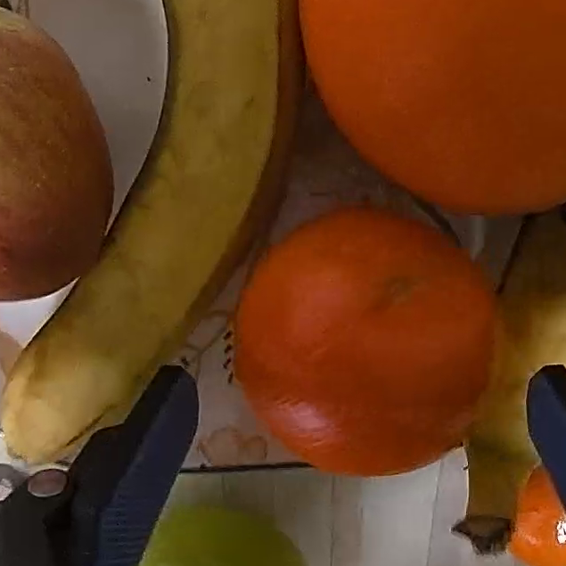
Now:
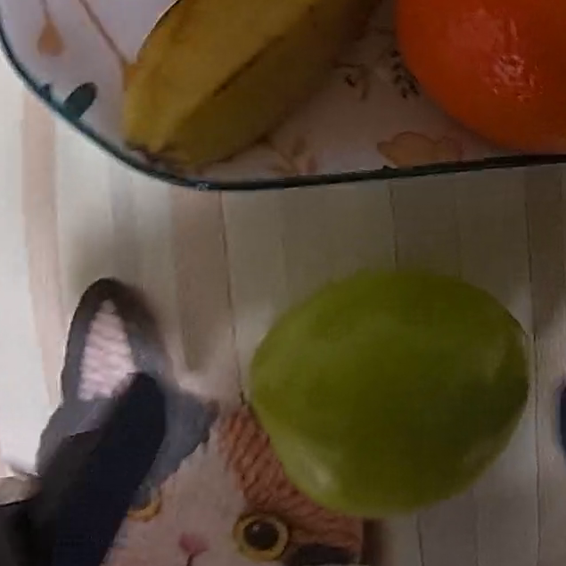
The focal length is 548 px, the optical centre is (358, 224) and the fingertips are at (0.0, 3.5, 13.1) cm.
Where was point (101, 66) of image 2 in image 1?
out of view
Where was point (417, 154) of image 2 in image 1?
[229, 454]
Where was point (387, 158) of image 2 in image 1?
[204, 455]
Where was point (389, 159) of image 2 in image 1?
[205, 458]
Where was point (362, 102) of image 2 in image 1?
[194, 382]
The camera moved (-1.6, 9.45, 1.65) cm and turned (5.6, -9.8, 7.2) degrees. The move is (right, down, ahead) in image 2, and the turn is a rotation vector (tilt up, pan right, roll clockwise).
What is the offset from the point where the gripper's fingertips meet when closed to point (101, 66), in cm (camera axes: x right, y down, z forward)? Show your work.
Match in image 1: out of view, so can't triangulate
Depth: about 11.7 cm
Right of the camera: about -6.2 cm
Down from the camera: about -3.8 cm
Offset = (right, down, depth) - fingertips = (-6.2, -3.8, 11.7) - (0.0, 3.5, 13.1) = (-6.2, -7.3, -1.4) cm
Would closing now pinch that exact spot? no
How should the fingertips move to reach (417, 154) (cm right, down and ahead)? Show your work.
Match in image 1: (229, 454)
Lens distortion: significant, but it mostly cancels in the depth
Corrected for the turn = (229, 454) rotated by (-5.6, 9.8, -7.2) degrees = (355, 523)
Disparity in y = 523 - 154 = 369 px
Pixels from centre = 523 - 224 = 299 px
Depth = (focal length * move down - pixels from centre * move ahead) / disparity = (548 * 9.45 - 299 * 1.65) / 369 = (5178.6 - 493.35) / 369 = 4685.25 / 369 = 12.7 cm
Right of the camera = (x - centre x) * depth / focal length = (417 - 358) * 12.7 / 548 = 1.4 cm
Down from the camera = (y - centre y) * depth / focal length = (154 - 224) * 12.7 / 548 = -1.6 cm
Offset = (right, down, depth) - fingertips = (1.4, -1.6, 12.7) - (0.0, 3.5, 13.1) = (1.4, -5.1, -0.4) cm
Would closing now pinch that exact spot? no
